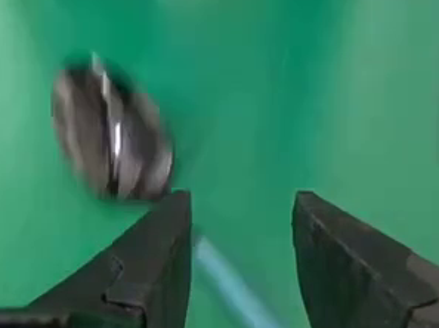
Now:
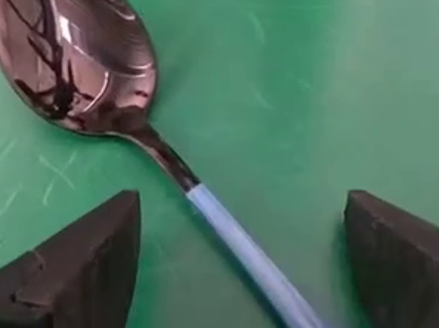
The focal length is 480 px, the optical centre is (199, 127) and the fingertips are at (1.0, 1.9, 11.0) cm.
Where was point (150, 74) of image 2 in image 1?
[169, 157]
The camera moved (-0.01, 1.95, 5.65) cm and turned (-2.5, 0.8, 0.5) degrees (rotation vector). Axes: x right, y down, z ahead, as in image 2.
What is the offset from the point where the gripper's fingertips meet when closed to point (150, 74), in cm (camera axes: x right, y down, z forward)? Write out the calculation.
Match in image 1: (169, 157)
Lens distortion: small
Corrected for the turn = (169, 157) rotated by (2.5, -0.8, -0.5) degrees = (162, 136)
Disparity in y = 136 - 74 = 62 px
Pixels from centre = 136 - 127 = 9 px
Depth = (focal length * move down - pixels from centre * move ahead) / disparity = (480 * 1.95 - 9 * 5.65) / 62 = (936 - 50.85) / 62 = 885.15 / 62 = 14.3 cm
Right of the camera = (x - centre x) * depth / focal length = (150 - 199) * 14.3 / 480 = -1.5 cm
Down from the camera = (y - centre y) * depth / focal length = (74 - 127) * 14.3 / 480 = -1.6 cm
From the fingertips = (right, down, depth) - fingertips = (-1.5, -1.6, 14.3) - (1.0, 1.9, 11.0) = (-2.5, -3.5, 3.3) cm
Would the fingertips close on that exact spot? no
